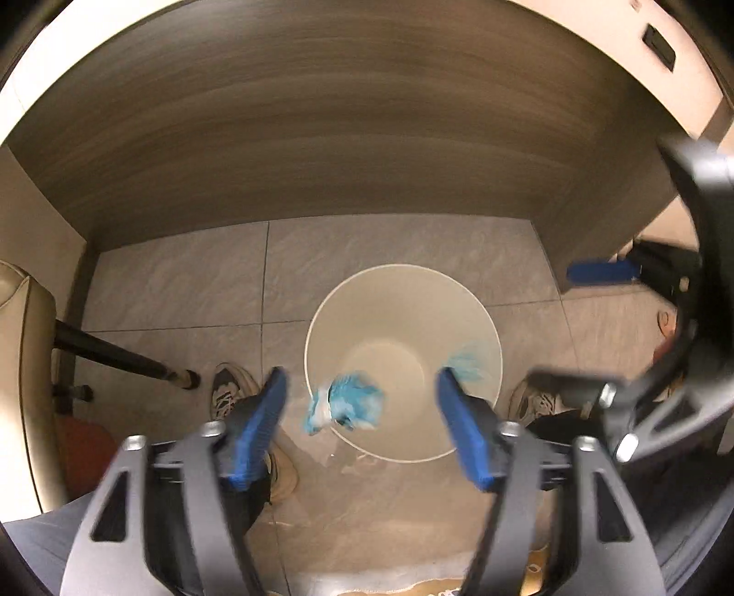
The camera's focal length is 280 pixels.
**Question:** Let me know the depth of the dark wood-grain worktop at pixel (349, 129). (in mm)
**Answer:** 459 millimetres

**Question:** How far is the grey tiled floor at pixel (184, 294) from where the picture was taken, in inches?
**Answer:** 24 inches

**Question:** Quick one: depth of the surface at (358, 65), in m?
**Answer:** 0.33 metres

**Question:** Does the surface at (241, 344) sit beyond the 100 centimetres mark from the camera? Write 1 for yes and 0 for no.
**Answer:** 0

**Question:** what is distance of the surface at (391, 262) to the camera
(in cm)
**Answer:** 67 centimetres

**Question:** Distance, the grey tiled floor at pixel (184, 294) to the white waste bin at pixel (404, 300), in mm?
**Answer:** 540 millimetres

